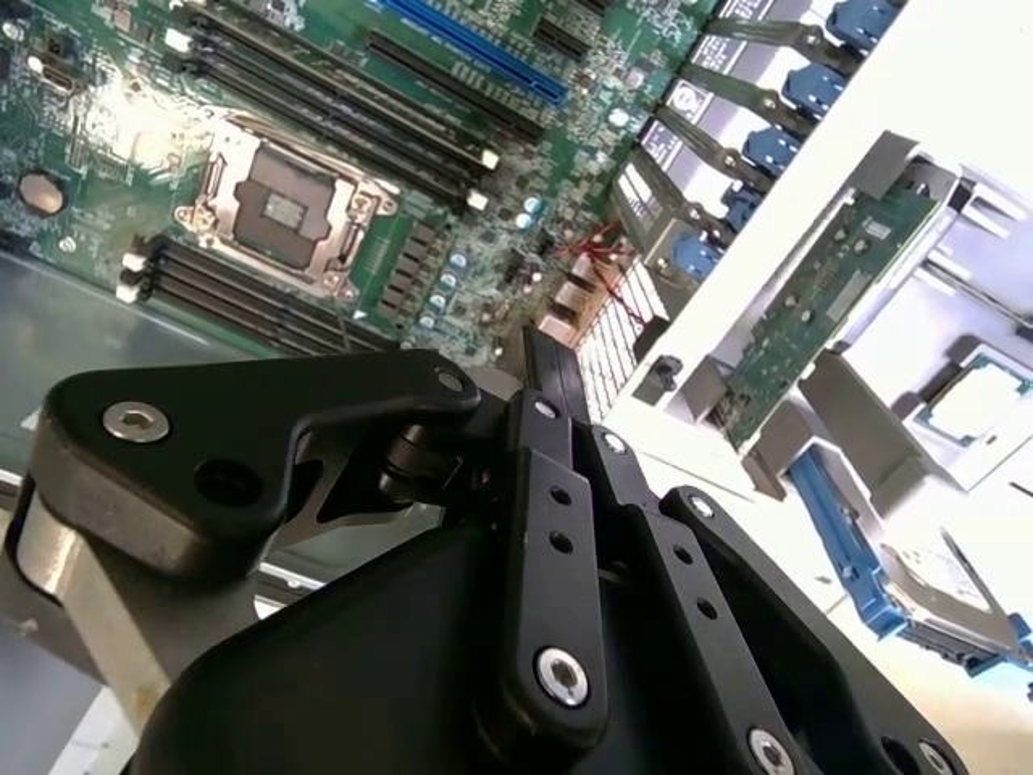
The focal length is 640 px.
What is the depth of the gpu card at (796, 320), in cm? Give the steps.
Actual size ~ 14.3 cm
Endpoints: (721, 414), (905, 186)
Size in the image = sqrt((905 - 721)**2 + (414 - 186)**2) = 293 px
Depth = focal length * actual size / size in the image = 640 * 14.3 / 293 = 31.2 cm
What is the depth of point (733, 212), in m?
0.214
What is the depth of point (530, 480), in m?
0.090
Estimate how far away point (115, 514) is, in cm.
6.4
